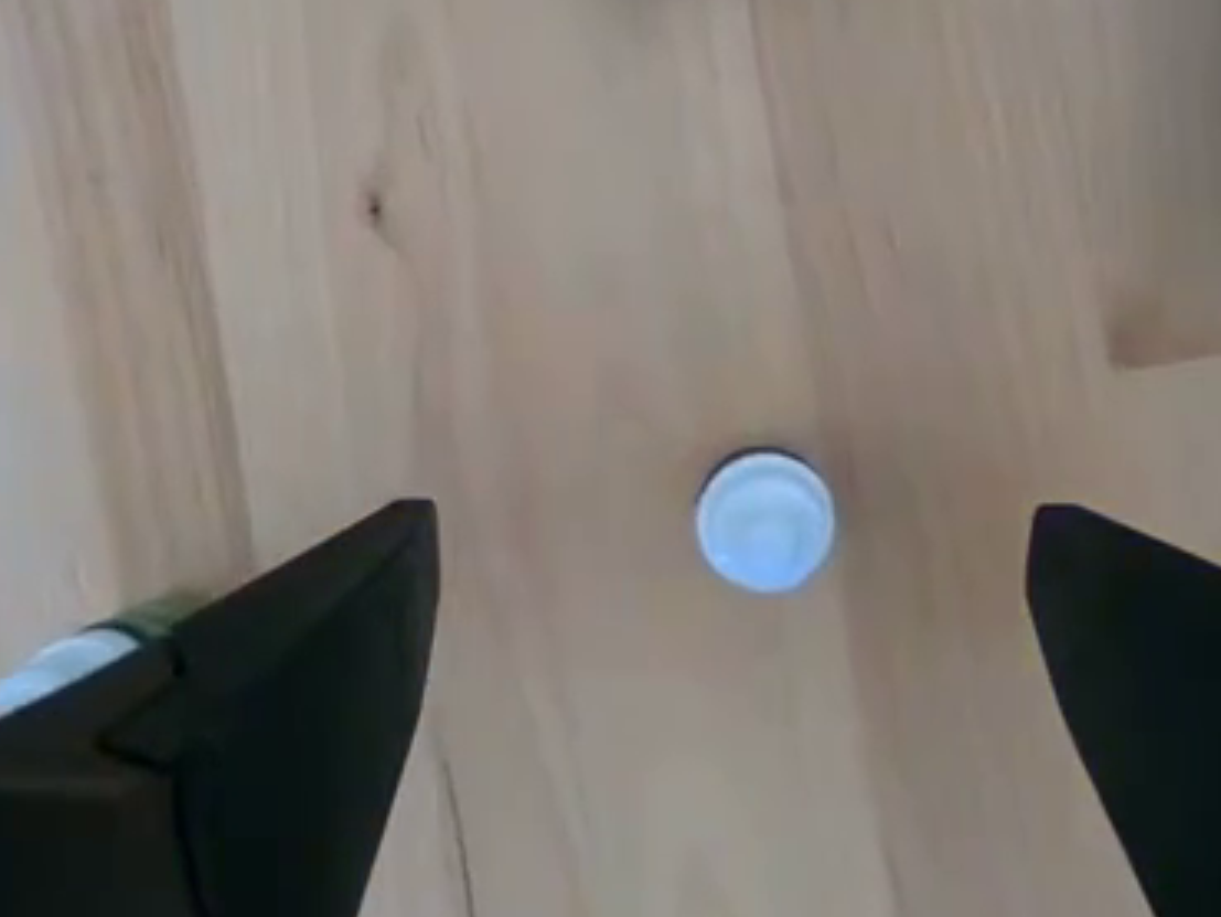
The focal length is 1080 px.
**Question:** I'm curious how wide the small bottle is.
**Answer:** Around 1.7 centimetres

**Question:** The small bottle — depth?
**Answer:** Around 13.1 centimetres

